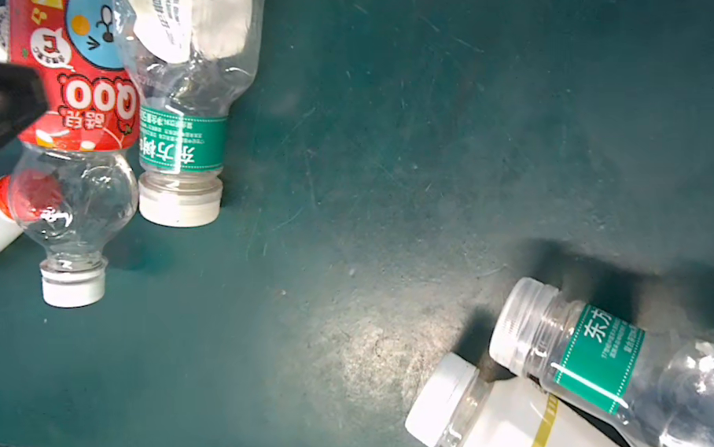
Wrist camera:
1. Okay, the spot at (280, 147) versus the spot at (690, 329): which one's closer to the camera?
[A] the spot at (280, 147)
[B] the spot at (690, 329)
B
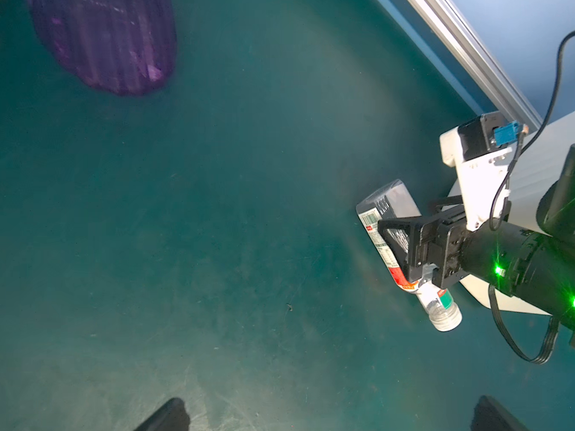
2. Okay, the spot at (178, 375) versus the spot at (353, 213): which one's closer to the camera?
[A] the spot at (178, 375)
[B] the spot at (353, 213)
A
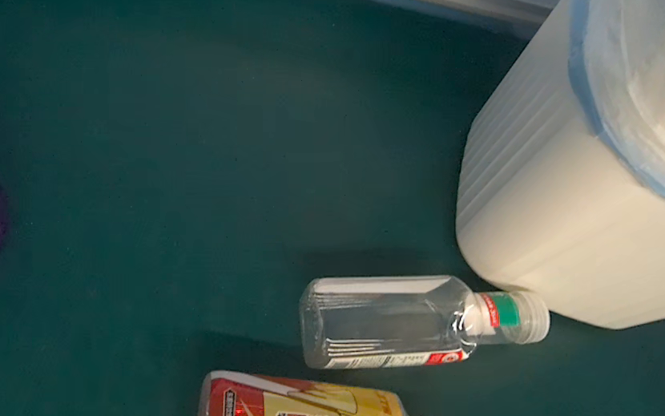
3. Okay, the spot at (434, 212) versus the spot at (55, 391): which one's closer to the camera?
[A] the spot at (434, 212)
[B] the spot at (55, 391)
B
